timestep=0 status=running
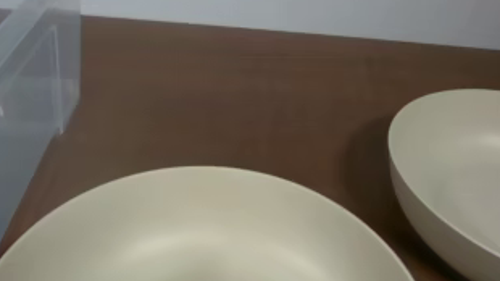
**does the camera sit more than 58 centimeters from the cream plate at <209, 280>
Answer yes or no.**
No

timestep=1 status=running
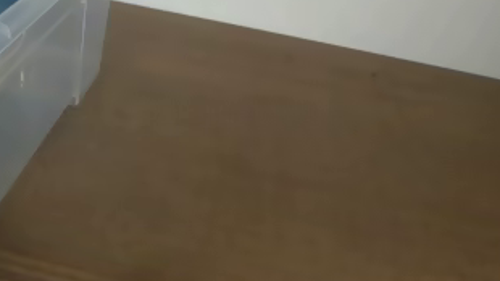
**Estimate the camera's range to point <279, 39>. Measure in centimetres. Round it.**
61 centimeters or so.

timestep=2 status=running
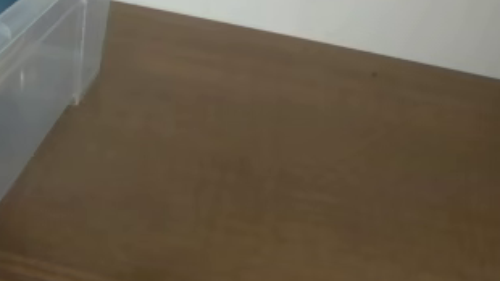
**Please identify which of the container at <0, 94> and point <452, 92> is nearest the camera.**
The container at <0, 94> is closer to the camera.

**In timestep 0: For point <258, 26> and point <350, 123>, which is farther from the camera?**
I think point <258, 26>.

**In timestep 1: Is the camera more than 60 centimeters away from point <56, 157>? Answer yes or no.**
No

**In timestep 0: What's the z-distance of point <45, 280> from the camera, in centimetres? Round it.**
That's 27 centimeters.

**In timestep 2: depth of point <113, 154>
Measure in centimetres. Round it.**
Its depth is about 38 centimeters.

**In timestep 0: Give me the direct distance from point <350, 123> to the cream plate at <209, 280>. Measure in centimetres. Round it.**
Around 21 centimeters.

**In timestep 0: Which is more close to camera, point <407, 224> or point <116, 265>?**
Point <116, 265>, by the look of it.

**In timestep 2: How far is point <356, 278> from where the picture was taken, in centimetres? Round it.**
Maybe 33 centimeters.

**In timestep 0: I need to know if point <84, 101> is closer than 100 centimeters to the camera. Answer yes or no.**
Yes

